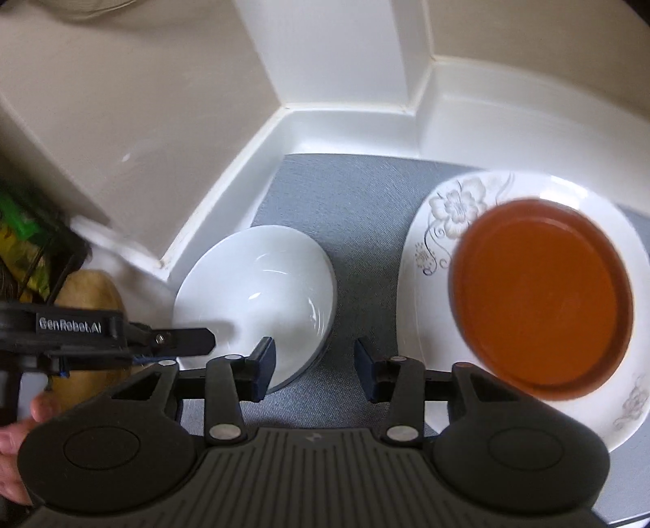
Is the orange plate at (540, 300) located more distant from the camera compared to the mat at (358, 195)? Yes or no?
No.
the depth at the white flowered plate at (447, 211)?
Roughly 20.4 centimetres.
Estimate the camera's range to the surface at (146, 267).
Roughly 23.0 centimetres.
